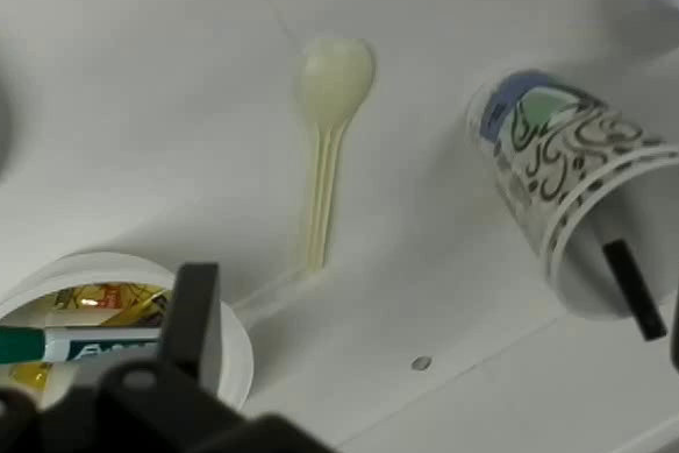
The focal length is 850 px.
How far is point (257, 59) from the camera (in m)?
0.409
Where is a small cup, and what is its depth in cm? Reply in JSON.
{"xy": [599, 185], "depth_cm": 35.2}
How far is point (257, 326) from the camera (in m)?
0.513
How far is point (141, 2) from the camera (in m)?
0.378
